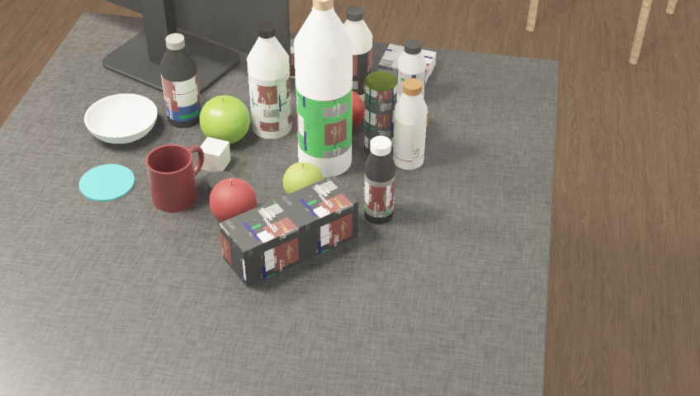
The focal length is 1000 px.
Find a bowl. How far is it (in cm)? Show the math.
Pixel: (120, 118)
Endpoints: (84, 118), (155, 118)
Apparent span = 155 − 84 = 71 px
Physical span ≈ 11.9 cm
Distance from the camera = focal length × physical span ÷ apparent span = 1000 × 11.9 ÷ 71 = 167.6 cm
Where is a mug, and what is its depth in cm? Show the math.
Pixel: (175, 184)
Endpoints: (175, 144), (175, 212)
Apparent span = 212 − 144 = 68 px
Physical span ≈ 10.6 cm
Distance from the camera = focal length × physical span ÷ apparent span = 1000 × 10.6 ÷ 68 = 155.9 cm
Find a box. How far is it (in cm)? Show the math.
Pixel: (289, 230)
Endpoints: (224, 258), (357, 201)
Apparent span = √((357 − 224)² + (258 − 201)²) = 145 px
Physical span ≈ 21.4 cm
Distance from the camera = focal length × physical span ÷ apparent span = 1000 × 21.4 ÷ 145 = 147.6 cm
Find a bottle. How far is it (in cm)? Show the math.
Pixel: (411, 65)
Endpoints: (398, 70), (425, 70)
Apparent span = 425 − 398 = 27 px
Physical span ≈ 4.7 cm
Distance from the camera = focal length × physical span ÷ apparent span = 1000 × 4.7 ÷ 27 = 174.1 cm
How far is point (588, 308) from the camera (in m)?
2.557
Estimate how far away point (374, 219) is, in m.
1.545
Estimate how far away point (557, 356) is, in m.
2.440
